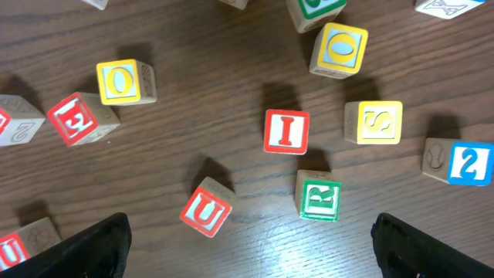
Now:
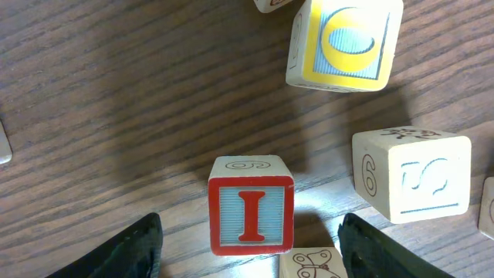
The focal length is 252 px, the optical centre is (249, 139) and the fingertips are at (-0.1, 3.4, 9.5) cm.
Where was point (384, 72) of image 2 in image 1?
[358, 64]
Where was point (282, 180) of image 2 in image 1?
[303, 113]
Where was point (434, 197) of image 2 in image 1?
[382, 132]
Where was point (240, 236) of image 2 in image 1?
[279, 141]
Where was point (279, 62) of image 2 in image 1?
[306, 60]
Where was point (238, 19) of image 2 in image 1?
[286, 36]
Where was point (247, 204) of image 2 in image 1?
[284, 124]
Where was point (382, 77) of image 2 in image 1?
[357, 67]
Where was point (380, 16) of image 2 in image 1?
[357, 37]
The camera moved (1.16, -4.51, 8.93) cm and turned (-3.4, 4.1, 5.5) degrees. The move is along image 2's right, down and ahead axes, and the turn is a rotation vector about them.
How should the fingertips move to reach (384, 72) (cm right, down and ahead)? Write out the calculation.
Match in image 1: (358, 64)
Lens distortion: small
With the camera's turn undone = (358, 64) rotated by (3.4, -4.1, -5.5) degrees = (331, 40)
Parallax in x = 331 - 384 = -53 px
Pixels from centre = 331 - 249 = 82 px
Depth = (focal length * move right - pixels from centre * move ahead) / parallax = (252 * 1.16 - 82 * 8.93) / (-53) = (292.32 - 732.26) / (-53) = -439.94 / (-53) = 8.3 cm
Right of the camera = (x - centre x) * depth / focal length = (384 - 249) * 8.3 / 252 = 4.4 cm
Down from the camera = (y - centre y) * depth / focal length = (72 - 139) * 8.3 / 252 = -2.2 cm
From the fingertips = (right, down, depth) - fingertips = (4.4, -2.2, 8.3) - (-0.1, 3.4, 9.5) = (4.5, -5.6, -1.2) cm
Between the fingers? no
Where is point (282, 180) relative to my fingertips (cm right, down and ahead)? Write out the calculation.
Match in image 1: (303, 113)
Lens distortion: small
With the camera's turn undone = (303, 113) rotated by (3.4, -4.1, -5.5) degrees = (281, 94)
Parallax in y = 94 - 180 = -86 px
Pixels from centre = 94 - 139 = -45 px
Depth = (focal length * move down - pixels from centre * move ahead) / parallax = (252 * (-4.51) - (-45) * 8.93) / (-86) = (-1136.52 - (-401.85)) / (-86) = -734.67 / (-86) = 8.5 cm
Right of the camera = (x - centre x) * depth / focal length = (282 - 249) * 8.5 / 252 = 1.1 cm
Down from the camera = (y - centre y) * depth / focal length = (180 - 139) * 8.5 / 252 = 1.4 cm
From the fingertips = (right, down, depth) - fingertips = (1.1, 1.4, 8.5) - (-0.1, 3.4, 9.5) = (1.2, -2.0, -1.0) cm
Between the fingers? no
